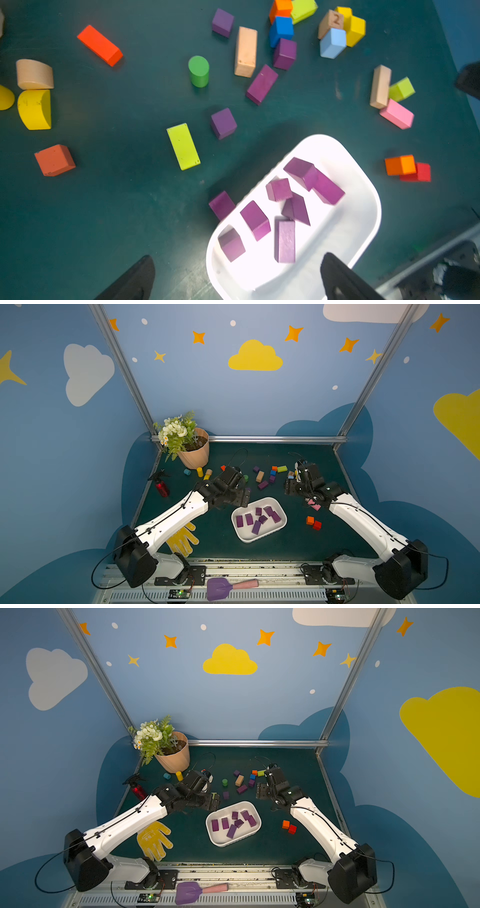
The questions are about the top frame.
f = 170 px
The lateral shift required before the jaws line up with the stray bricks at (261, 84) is 4.2 centimeters right.
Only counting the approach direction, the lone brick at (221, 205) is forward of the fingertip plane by 12.3 centimeters.
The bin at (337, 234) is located 25.0 centimeters from the end effector's fingertips.
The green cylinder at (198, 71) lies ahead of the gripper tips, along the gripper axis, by 21.1 centimeters.
